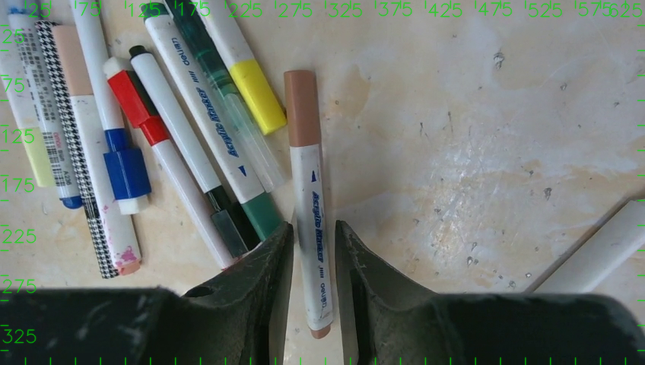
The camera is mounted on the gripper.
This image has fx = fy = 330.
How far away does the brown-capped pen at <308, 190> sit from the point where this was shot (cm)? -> 14.3
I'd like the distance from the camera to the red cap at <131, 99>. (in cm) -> 14.5
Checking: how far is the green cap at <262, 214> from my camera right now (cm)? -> 15.0
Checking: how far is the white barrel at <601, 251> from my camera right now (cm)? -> 12.6
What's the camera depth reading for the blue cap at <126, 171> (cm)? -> 15.6
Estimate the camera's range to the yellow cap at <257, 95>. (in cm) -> 13.7
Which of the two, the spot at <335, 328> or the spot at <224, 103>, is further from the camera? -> spot at <335, 328>
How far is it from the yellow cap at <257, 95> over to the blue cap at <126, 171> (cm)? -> 7.6
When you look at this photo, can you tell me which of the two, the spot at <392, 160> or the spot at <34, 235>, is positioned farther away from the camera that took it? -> spot at <34, 235>
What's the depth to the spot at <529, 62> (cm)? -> 12.2
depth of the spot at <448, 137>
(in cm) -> 13.4
